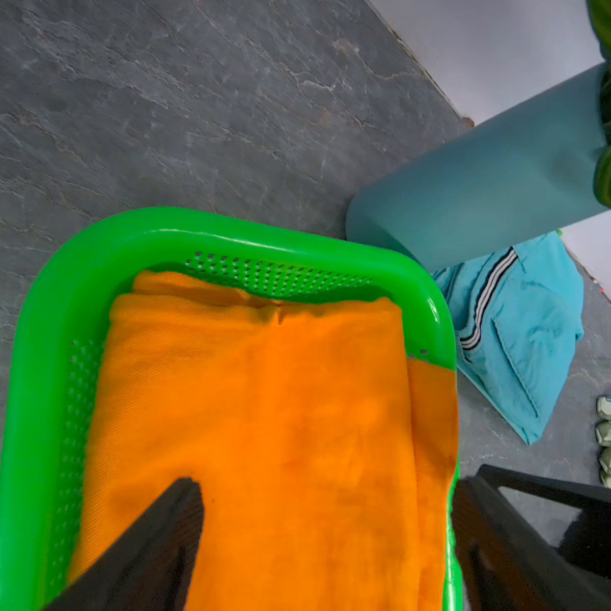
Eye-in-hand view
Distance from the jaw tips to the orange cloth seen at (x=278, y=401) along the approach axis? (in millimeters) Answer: 102 millimeters.
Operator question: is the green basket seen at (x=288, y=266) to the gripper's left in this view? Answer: Yes.
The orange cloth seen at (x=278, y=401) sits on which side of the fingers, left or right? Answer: Left.
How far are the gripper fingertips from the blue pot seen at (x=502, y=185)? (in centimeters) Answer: 19.5 centimeters.
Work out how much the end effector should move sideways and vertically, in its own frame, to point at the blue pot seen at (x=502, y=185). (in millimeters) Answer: Right: 110 millimeters, then up: 53 millimeters.
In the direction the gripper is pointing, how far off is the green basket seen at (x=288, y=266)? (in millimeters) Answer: 140 millimeters.
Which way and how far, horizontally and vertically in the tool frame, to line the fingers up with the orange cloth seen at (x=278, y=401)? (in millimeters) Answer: Left: 26 millimeters, then down: 61 millimeters.
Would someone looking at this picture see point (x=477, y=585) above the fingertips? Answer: No.
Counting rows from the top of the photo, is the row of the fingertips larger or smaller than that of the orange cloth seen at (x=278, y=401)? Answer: Larger.
